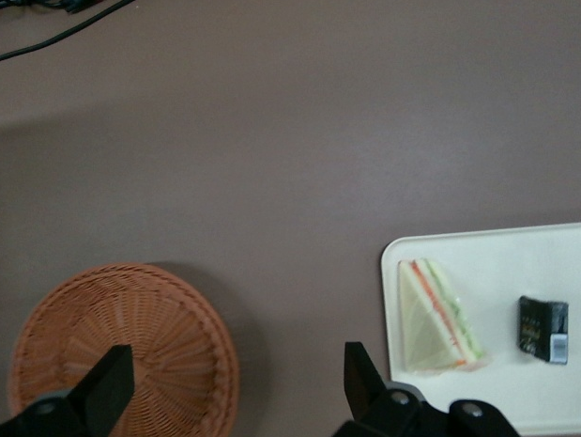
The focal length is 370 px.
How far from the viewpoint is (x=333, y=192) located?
502mm

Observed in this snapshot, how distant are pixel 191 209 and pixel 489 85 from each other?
17.57 inches

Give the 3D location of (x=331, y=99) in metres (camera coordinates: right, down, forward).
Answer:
(0.058, -0.166, 0.509)

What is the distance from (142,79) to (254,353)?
0.421 meters

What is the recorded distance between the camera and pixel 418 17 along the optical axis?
50.9 cm

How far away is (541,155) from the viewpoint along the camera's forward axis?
1.604 feet

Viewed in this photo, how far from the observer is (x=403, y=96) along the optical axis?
0.504m

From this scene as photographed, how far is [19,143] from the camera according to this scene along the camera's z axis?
0.531 meters

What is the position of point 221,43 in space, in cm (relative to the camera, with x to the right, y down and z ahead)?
(-10.0, -25.0, 52.2)

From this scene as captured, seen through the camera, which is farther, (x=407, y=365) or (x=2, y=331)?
(x=2, y=331)

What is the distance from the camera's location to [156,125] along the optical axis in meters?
0.520

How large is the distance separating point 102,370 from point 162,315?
39.4cm

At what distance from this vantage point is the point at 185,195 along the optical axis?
20.16 inches

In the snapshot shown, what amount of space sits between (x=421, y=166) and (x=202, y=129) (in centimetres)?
31.0

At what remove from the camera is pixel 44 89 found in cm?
53.3

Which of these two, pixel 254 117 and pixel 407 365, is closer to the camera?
pixel 407 365

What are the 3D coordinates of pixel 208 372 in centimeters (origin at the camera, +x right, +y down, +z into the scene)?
(-10.9, 20.5, 48.0)

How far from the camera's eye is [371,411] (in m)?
0.102

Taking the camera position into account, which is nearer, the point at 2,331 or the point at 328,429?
the point at 328,429

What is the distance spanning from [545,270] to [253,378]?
417 millimetres

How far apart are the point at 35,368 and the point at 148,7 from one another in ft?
1.723
